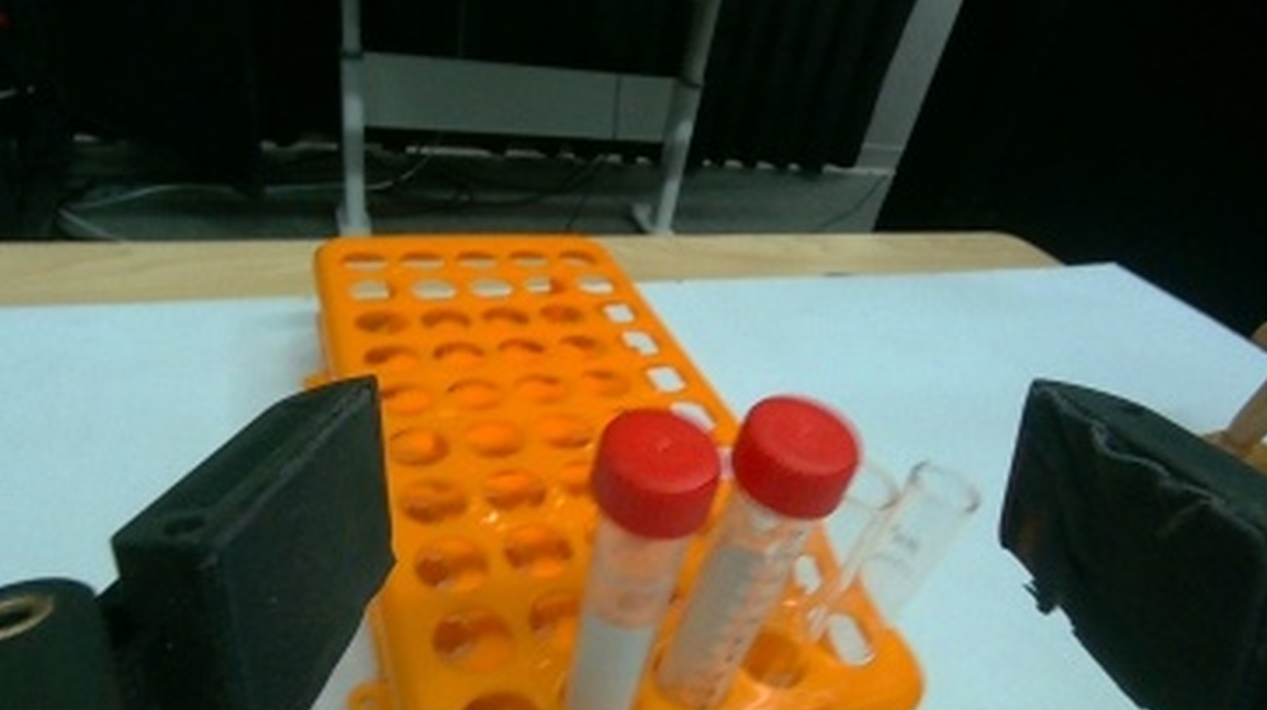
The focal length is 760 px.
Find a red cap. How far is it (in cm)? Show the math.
Location: (656, 473)
Endpoints: (596, 457), (713, 490)
Span in pixels = √((713 − 596)² + (490 − 457)²) = 122 px
True span ≈ 2.0 cm
Depth = focal length × true span ÷ span in pixels = 760 × 2.0 ÷ 122 = 12.5 cm
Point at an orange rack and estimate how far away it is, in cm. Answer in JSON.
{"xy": [505, 330], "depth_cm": 27.8}
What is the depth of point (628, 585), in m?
0.131
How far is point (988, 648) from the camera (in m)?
0.262
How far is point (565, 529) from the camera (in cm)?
20.6
